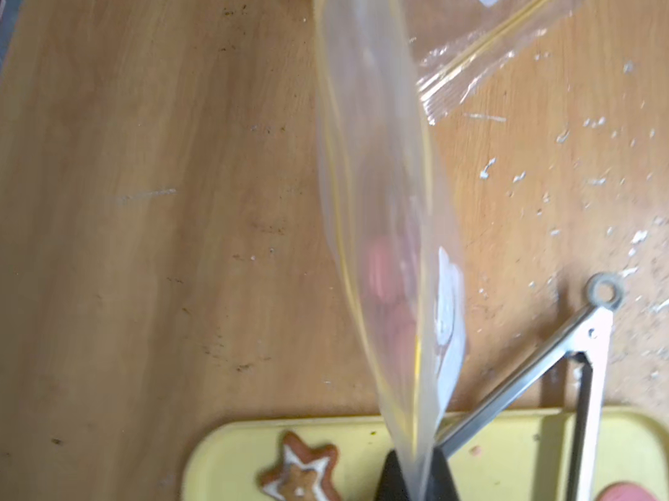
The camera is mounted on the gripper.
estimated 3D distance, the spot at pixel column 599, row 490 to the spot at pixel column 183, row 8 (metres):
0.44
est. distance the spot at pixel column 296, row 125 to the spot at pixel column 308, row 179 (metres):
0.04
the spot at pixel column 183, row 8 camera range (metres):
0.36
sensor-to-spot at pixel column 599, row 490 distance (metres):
0.23
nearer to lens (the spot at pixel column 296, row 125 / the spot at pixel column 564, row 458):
spot at pixel column 564, row 458
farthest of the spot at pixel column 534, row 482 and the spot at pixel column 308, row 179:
spot at pixel column 308, row 179
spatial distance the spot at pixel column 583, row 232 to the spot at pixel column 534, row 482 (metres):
0.15
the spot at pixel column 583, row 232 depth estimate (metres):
0.26
